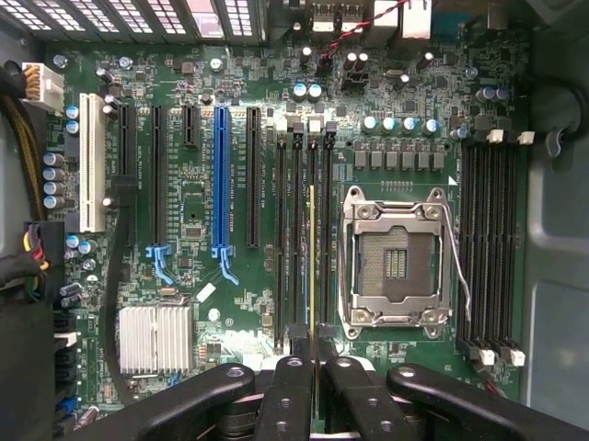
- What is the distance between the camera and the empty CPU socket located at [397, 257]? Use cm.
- roughly 24.3 cm
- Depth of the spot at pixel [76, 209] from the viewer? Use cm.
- roughly 23.7 cm
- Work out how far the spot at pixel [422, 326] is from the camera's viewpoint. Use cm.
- roughly 24.3 cm
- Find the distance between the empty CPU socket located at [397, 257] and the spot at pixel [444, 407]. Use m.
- roughly 0.157 m
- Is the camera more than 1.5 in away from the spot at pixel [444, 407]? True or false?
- true
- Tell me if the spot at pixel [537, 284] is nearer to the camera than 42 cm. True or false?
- true
